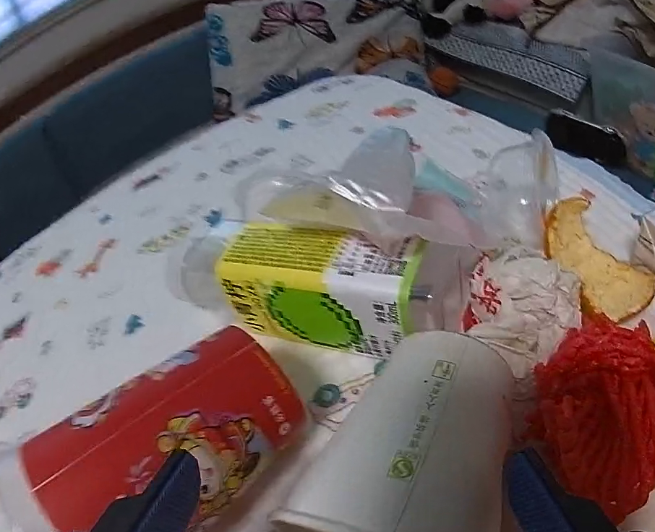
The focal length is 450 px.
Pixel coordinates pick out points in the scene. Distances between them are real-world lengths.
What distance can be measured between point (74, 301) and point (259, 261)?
21.3cm

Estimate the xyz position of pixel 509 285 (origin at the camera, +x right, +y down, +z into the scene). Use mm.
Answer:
(75, 7, 173)

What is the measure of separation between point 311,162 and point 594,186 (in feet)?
0.753

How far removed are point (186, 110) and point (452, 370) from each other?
114.6cm

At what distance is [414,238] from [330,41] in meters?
1.043

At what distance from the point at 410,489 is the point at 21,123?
141.6cm

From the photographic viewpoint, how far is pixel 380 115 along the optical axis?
0.424 meters

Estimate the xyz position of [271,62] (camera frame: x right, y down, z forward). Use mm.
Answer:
(-143, -516, 1036)

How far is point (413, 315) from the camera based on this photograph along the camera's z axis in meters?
0.177

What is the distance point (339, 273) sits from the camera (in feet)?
0.616

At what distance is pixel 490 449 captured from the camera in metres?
0.121

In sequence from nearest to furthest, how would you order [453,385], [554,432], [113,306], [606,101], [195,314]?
[554,432] < [453,385] < [195,314] < [113,306] < [606,101]

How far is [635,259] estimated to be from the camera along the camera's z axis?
0.692 ft

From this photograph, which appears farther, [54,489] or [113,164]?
[113,164]

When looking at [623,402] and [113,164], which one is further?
[113,164]

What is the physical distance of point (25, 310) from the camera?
34.1cm

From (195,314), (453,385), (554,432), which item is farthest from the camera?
(195,314)

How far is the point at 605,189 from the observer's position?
269 millimetres

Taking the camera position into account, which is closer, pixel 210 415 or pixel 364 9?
pixel 210 415

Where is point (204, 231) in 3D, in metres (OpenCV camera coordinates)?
(-0.096, -0.029, 0.341)

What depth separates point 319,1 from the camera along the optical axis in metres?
1.048

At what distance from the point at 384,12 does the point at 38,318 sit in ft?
3.766

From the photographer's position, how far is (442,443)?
119 millimetres
